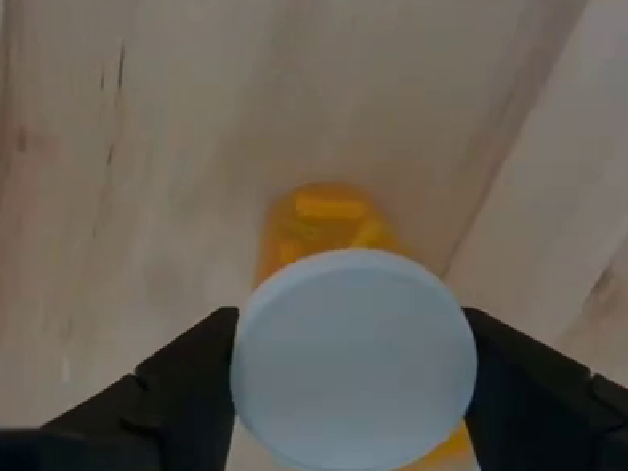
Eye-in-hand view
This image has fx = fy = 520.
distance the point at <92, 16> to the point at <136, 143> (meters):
0.034
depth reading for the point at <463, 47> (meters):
0.144
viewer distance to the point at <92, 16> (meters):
0.135
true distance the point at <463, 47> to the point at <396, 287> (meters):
0.082
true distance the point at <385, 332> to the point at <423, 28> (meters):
0.088
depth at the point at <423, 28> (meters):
0.142
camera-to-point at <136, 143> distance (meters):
0.147
